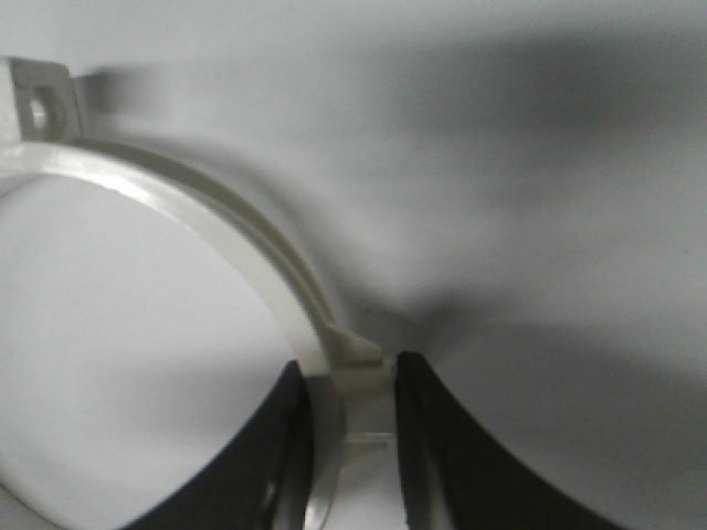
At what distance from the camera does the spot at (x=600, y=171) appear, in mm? That's 123 mm.
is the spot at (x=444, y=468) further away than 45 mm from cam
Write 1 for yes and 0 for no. 1
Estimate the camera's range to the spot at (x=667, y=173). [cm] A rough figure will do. 12 cm from the camera.
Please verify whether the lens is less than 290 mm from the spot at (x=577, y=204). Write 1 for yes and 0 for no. 1
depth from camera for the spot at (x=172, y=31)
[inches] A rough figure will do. That's 5 in.
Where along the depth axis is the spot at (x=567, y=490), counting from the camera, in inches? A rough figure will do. Close to 5 in.
